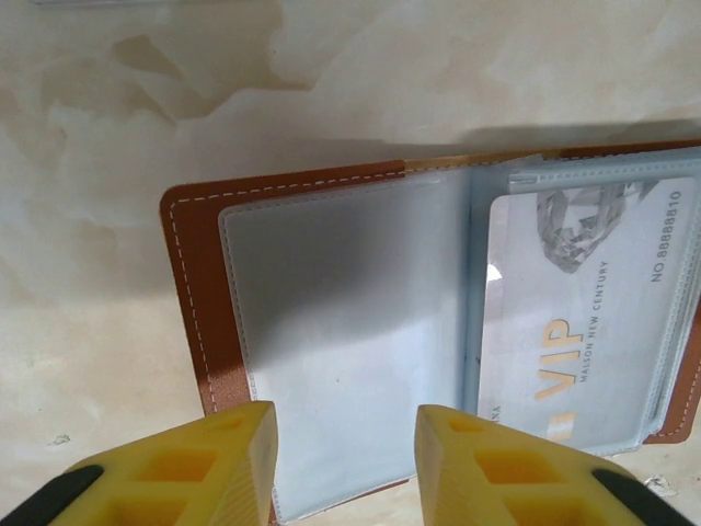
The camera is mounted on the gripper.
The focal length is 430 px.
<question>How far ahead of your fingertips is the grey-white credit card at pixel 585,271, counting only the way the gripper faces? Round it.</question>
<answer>Around 3 cm</answer>
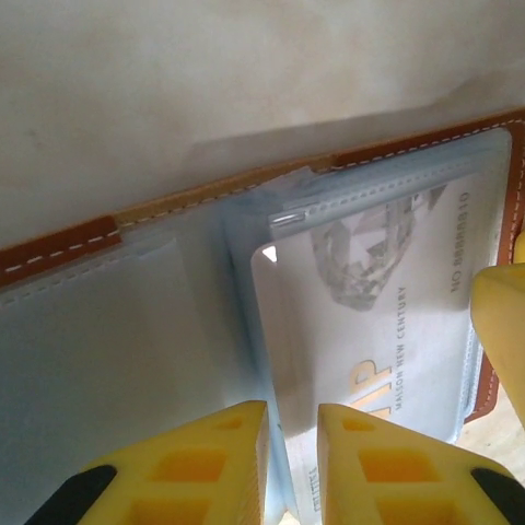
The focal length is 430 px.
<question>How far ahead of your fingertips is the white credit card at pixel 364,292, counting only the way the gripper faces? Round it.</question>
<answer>Around 1 cm</answer>
